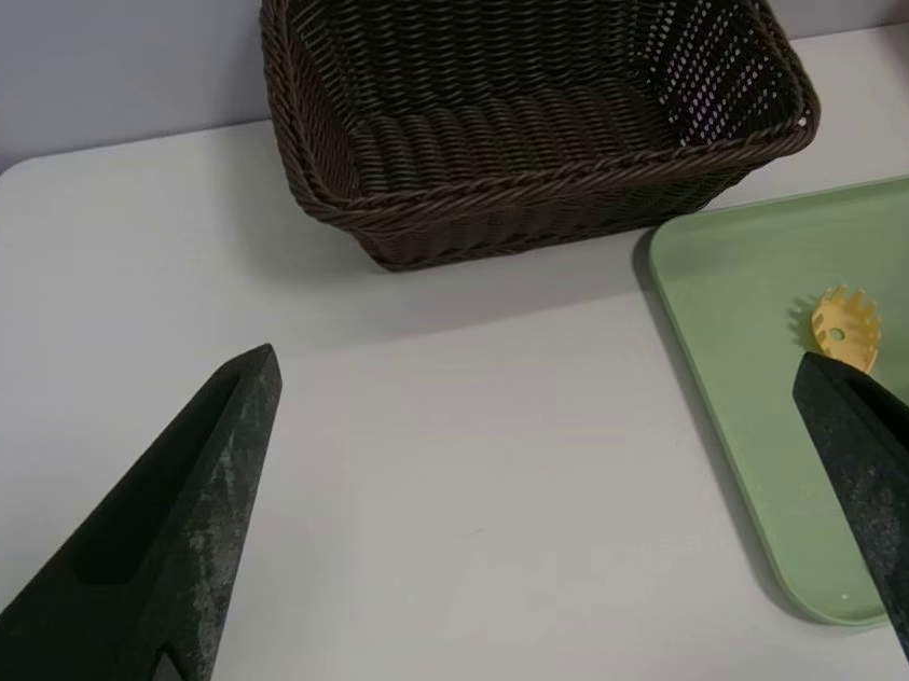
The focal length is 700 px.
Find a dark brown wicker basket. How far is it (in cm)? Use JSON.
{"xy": [504, 125], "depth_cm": 50.4}
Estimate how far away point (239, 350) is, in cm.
42.9
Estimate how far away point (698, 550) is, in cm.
37.3
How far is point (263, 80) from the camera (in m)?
0.490
